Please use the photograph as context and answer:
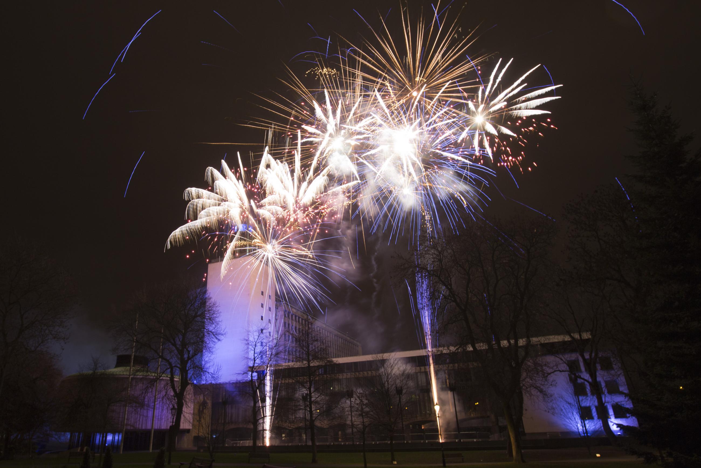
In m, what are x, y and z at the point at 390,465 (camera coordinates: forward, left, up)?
(23.75, -2.33, -13.53)

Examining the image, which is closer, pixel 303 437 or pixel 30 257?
pixel 30 257

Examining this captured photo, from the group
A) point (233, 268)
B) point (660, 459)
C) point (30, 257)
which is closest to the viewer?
point (660, 459)

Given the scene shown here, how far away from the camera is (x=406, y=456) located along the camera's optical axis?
3097 cm

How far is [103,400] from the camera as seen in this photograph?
3466 cm

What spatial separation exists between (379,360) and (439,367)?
8.75 meters

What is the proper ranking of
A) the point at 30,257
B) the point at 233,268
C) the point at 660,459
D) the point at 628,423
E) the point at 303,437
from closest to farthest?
the point at 660,459 < the point at 30,257 < the point at 628,423 < the point at 303,437 < the point at 233,268

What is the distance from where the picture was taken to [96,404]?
3369cm

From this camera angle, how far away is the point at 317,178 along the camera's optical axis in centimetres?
2833

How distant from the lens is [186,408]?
6041 cm

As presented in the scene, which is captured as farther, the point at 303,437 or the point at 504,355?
the point at 303,437

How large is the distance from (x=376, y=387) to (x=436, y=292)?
31.3m

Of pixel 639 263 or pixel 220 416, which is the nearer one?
pixel 639 263

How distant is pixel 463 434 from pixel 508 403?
29.8 metres

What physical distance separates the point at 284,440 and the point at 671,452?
2197 inches

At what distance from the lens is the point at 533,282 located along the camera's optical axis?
23156 millimetres

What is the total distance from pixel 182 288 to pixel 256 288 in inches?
1511

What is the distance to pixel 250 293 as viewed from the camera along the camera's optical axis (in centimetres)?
7419

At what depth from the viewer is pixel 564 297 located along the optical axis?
27969mm

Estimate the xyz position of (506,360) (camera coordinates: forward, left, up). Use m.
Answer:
(20.22, -7.77, -6.27)

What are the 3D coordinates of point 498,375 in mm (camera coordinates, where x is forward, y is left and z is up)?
(25938, -9462, -9040)

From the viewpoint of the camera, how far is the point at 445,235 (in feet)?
73.9

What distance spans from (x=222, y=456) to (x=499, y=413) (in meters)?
27.4
